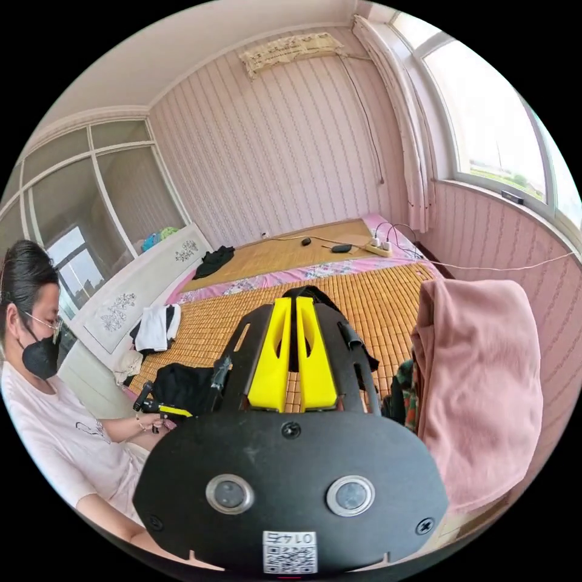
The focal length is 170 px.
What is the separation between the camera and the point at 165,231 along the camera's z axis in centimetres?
162.7

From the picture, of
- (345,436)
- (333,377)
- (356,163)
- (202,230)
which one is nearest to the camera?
(345,436)

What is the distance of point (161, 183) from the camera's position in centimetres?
144.4

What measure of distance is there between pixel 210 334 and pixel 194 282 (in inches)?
38.82

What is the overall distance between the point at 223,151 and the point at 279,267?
1.444 metres

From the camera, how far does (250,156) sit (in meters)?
1.330

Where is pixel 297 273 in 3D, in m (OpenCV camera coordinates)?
(0.033, -0.151, 1.046)

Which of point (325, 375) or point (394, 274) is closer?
point (325, 375)

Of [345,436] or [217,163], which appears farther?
[217,163]

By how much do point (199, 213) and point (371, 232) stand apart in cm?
197.1

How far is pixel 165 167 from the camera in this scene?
1335mm

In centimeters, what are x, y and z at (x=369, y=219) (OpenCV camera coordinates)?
(73.9, -74.4, 143.6)

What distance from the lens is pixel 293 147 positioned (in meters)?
1.247

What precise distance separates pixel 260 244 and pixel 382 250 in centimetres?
129.4

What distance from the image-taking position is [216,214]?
180.3cm

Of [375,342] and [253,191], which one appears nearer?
[375,342]

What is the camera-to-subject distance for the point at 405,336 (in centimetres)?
49.3

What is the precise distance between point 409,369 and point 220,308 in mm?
1010

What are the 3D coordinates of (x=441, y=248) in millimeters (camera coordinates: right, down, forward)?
(1459, -474, 1238)

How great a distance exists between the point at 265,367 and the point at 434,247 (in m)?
2.035

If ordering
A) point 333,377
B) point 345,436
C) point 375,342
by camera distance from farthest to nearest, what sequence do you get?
point 375,342 → point 333,377 → point 345,436

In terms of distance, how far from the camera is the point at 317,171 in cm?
138.9

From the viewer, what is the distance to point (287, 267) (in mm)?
1159
